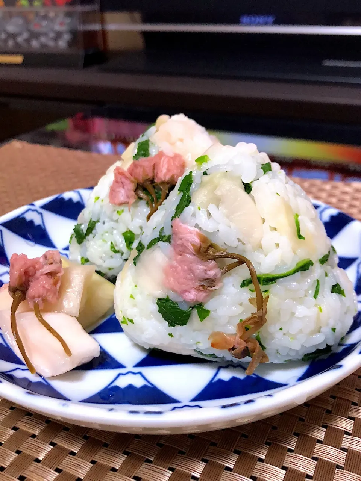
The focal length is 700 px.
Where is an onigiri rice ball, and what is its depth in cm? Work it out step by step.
Position in the image: (235, 268)
Endpoints: (137, 245), (355, 295)
Apparent span = sqrt((355 - 137)^2 + (295 - 245)^2) = 224 px
Physical span: about 7.3 cm
Depth = focal length * physical span / apparent span = 700 * 7.3 / 224 = 22.8 cm
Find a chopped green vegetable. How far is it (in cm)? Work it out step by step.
Position in the image: (279, 276)
Endpoints: (240, 286), (313, 262)
Apparent span = sqrt((313 - 240)^2 + (286 - 262)^2) = 77 px
Physical span: about 2.5 cm
Depth = focal length * physical span / apparent span = 700 * 2.5 / 77 = 22.7 cm
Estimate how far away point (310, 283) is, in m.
0.23
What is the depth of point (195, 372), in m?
0.24
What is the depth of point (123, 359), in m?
0.25
